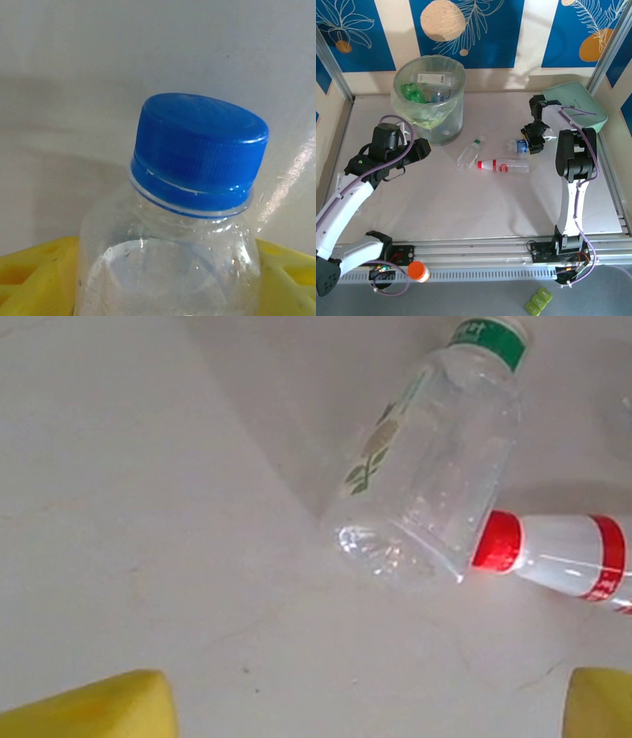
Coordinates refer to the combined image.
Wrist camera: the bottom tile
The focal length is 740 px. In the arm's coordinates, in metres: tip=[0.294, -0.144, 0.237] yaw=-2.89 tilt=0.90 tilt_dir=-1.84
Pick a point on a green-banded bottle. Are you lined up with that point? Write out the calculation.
Green-banded bottle: pixel (435, 456)
Spot straight below the gripper: (63, 678)
Error right in the picture ≈ 0.140 m
Error up in the picture ≈ 0.092 m
Picture right, in the arm's axes = (cos(yaw), sin(yaw)) = (cos(-2.89), sin(-2.89)) = (-0.969, -0.249)
Picture up, in the arm's axes = (-sin(yaw), cos(yaw)) = (0.249, -0.969)
Move = error right × picture right + error up × picture up = 0.140 × (-0.969, -0.249) + 0.092 × (0.249, -0.969) = (-0.113, -0.124) m
Target = tip + move = (0.294, -0.144) + (-0.113, -0.124) = (0.181, -0.268) m
Distance to move = √((-0.113)² + (-0.124)²) = 0.168 m
Lined up (within 0.02 m)? 0.168 ≥ 0.02, so no
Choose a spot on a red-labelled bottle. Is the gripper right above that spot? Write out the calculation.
Red-labelled bottle: pixel (625, 567)
Spot straight below the gripper: (63, 678)
Error right in the picture ≈ 0.260 m
Error up in the picture ≈ 0.050 m
Picture right, in the arm's axes = (cos(yaw), sin(yaw)) = (cos(-2.89), sin(-2.89)) = (-0.969, -0.249)
Picture up, in the arm's axes = (-sin(yaw), cos(yaw)) = (0.249, -0.969)
Move = error right × picture right + error up × picture up = 0.260 × (-0.969, -0.249) + 0.050 × (0.249, -0.969) = (-0.239, -0.113) m
Target = tip + move = (0.294, -0.144) + (-0.239, -0.113) = (0.055, -0.257) m
Distance to move = √((-0.239)² + (-0.113)²) = 0.264 m
Lined up (within 0.02 m)? 0.264 ≥ 0.02, so no
